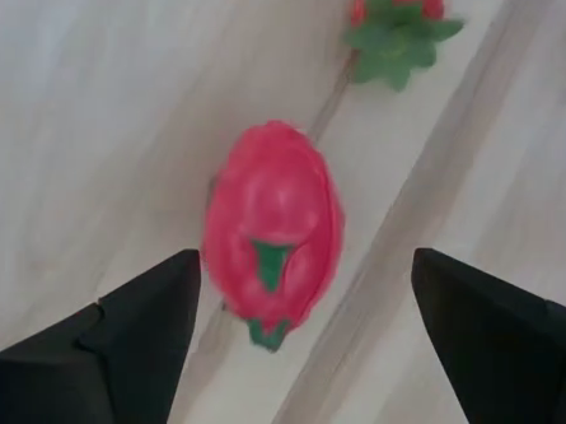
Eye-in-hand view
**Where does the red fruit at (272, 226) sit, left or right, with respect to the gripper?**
Hmm, left.

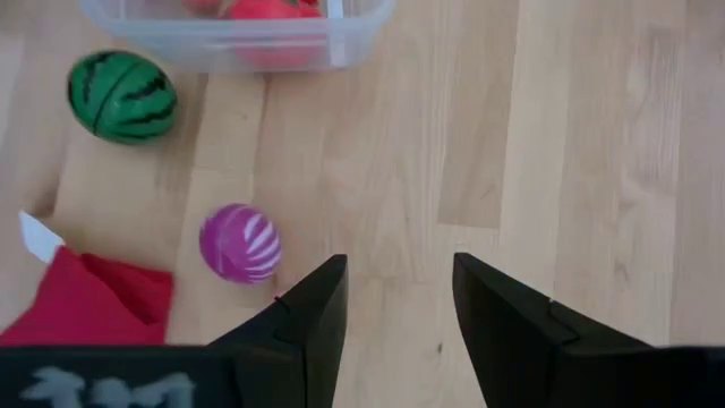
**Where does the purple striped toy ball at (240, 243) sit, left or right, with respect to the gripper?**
Hmm, left.

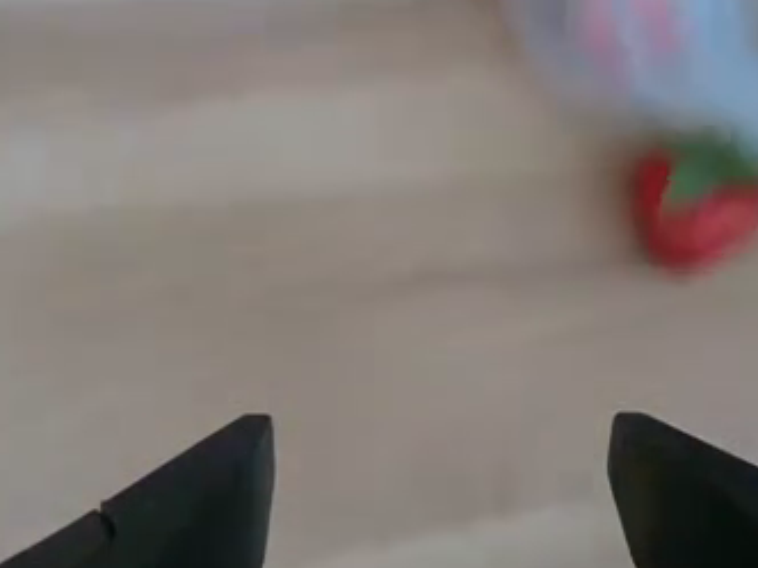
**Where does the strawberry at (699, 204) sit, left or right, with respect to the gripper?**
Hmm, right.

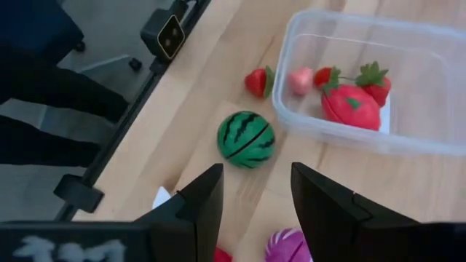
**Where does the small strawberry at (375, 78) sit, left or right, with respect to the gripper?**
Hmm, right.

